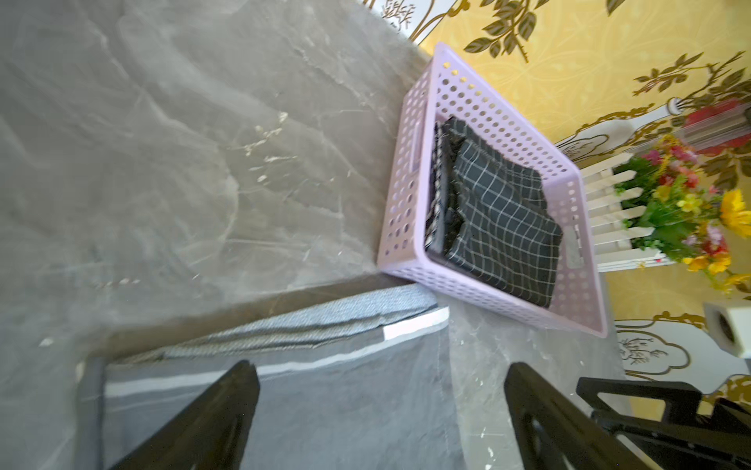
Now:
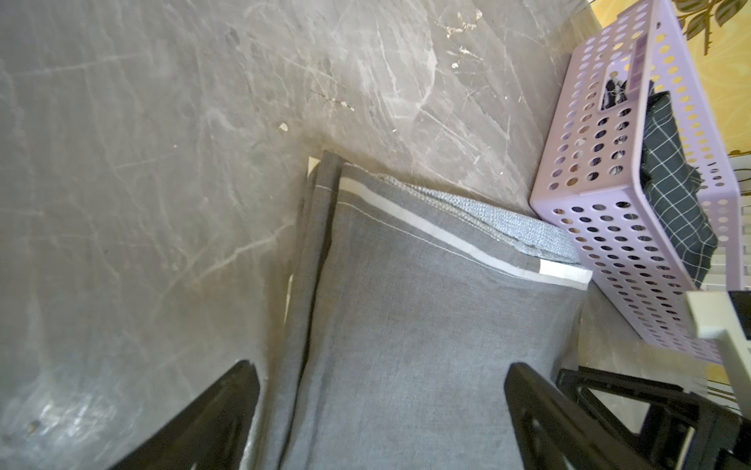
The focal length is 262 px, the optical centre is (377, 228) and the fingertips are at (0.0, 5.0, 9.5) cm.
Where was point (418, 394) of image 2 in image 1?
out of view
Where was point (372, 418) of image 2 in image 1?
out of view
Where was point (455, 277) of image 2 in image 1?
[286, 393]
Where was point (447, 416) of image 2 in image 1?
out of view
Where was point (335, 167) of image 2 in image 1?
[99, 375]
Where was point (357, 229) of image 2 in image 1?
[137, 421]
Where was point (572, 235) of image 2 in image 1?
[422, 282]
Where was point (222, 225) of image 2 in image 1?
out of view
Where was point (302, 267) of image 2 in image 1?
out of view
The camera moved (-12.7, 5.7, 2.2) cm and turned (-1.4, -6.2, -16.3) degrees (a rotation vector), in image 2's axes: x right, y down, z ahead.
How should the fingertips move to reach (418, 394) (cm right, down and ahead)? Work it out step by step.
In image 1: out of view, so can't triangulate
Estimated depth ≈ 15.7 cm
Right of the camera ≈ 2.4 cm
Down from the camera ≈ 9.3 cm
From the fingertips = (right, down, depth) - fingertips = (2.4, 9.3, 15.7) - (0.0, 5.0, 9.5) = (2.4, 4.3, 6.2) cm
Between the fingers? no
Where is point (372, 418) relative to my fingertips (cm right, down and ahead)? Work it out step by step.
In image 1: out of view, so can't triangulate
Estimated depth ≈ 14.2 cm
Right of the camera ≈ -0.3 cm
Down from the camera ≈ 9.7 cm
From the fingertips = (right, down, depth) - fingertips = (-0.3, 9.7, 14.2) - (0.0, 5.0, 9.5) = (-0.3, 4.7, 4.7) cm
Between the fingers? no
